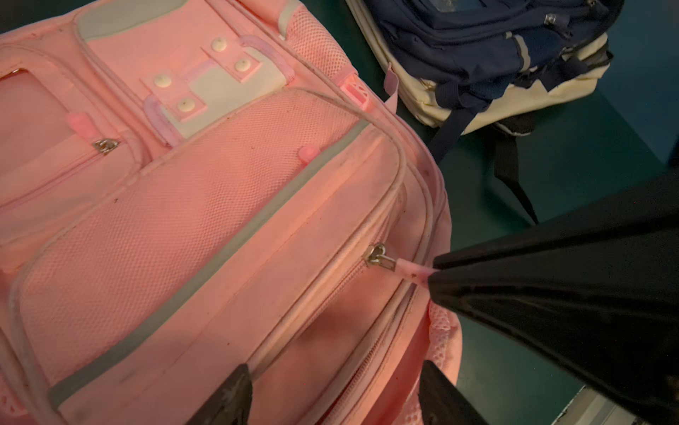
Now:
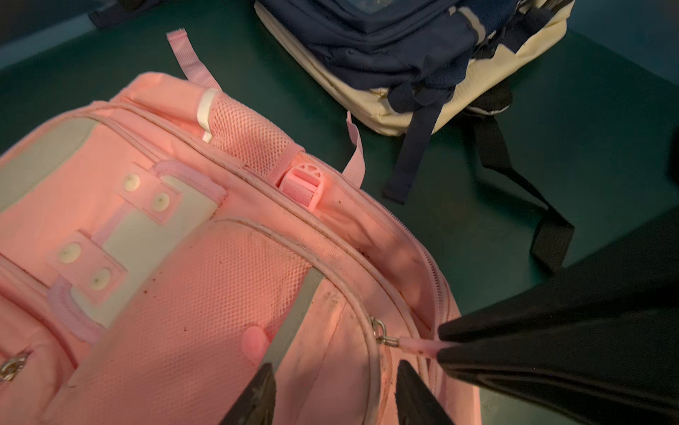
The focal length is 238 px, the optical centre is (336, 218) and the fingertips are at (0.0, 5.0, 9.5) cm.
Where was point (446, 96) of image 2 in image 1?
[482, 106]
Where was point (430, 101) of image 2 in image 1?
[469, 105]
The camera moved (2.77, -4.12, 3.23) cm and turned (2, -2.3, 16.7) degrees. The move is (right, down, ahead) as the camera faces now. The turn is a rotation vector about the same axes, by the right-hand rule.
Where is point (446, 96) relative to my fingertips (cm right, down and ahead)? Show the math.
Match in image 1: (482, 106)
Lens distortion: small
With the camera's turn undone = (482, 106) rotated by (-2, 2.3, -16.7) degrees = (455, 75)
Parallax in y = 75 - 96 = -21 px
Pixels from centre = 75 - 218 = -143 px
Depth = (focal length * move down - pixels from centre * move ahead) / parallax = (238 * (-4.12) - (-143) * 3.23) / (-21) = (-980.56 - (-461.89)) / (-21) = -518.67 / (-21) = 24.7 cm
Right of the camera ~ 11.5 cm
Down from the camera ~ -11.9 cm
From the fingertips = (right, down, depth) - fingertips = (11.5, -11.9, 24.7) - (0.0, 5.0, 9.5) = (11.5, -16.9, 15.2) cm
Is that point where the fingertips would close? no
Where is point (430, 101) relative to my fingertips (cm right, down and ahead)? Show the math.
Match in image 1: (469, 105)
Lens distortion: small
With the camera's turn undone = (469, 105) rotated by (-2, 2.3, -16.7) degrees = (442, 78)
Parallax in y = 78 - 101 = -23 px
Pixels from centre = 78 - 218 = -140 px
Depth = (focal length * move down - pixels from centre * move ahead) / parallax = (238 * (-4.12) - (-140) * 3.23) / (-23) = (-980.56 - (-452.2)) / (-23) = -528.36 / (-23) = 23.0 cm
Right of the camera ~ 9.2 cm
Down from the camera ~ -10.6 cm
From the fingertips = (right, down, depth) - fingertips = (9.2, -10.6, 23.0) - (0.0, 5.0, 9.5) = (9.2, -15.6, 13.5) cm
Is that point where the fingertips would close? no
